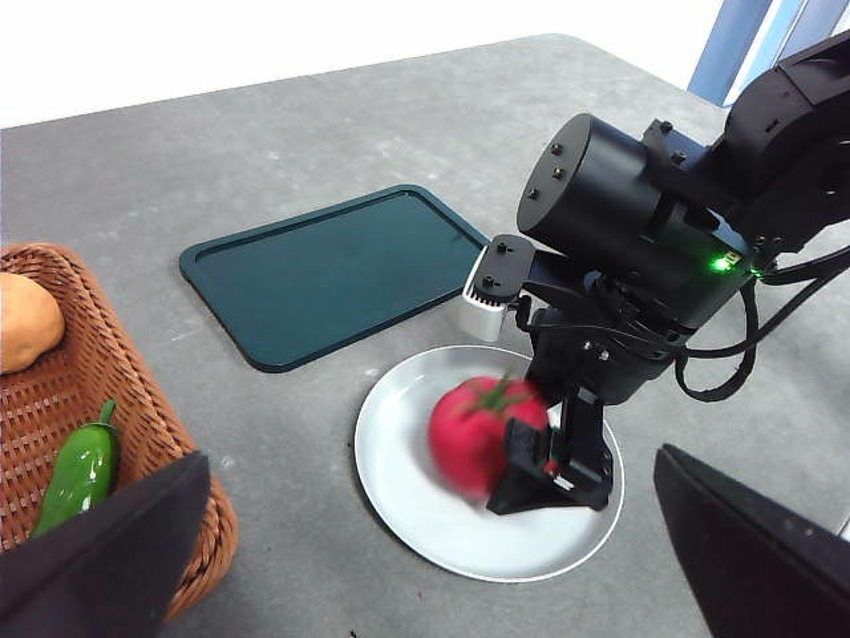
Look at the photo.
Which object is closer to the gripper's fingertips in 3D space, the white plate @ (526,545) or the basket @ (51,398)? Answer in JSON.
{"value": "white plate"}
Considering only the vertical axis of the image, is the tray @ (302,286) down or up from the basket @ (51,398)? Answer in JSON.
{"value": "up"}
Keeping the green pepper where it is, which way must the tomato @ (470,415) be moved to reach it, right or left? Answer in JSON.
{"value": "left"}
Given that the tray @ (302,286) won't move, must the white plate @ (526,545) go left or right to reach it? Answer in JSON.
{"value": "left"}
The tomato @ (470,415) is the goal: which vertical direction on screen gets the tray @ (302,286) there? Answer in JSON.
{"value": "down"}
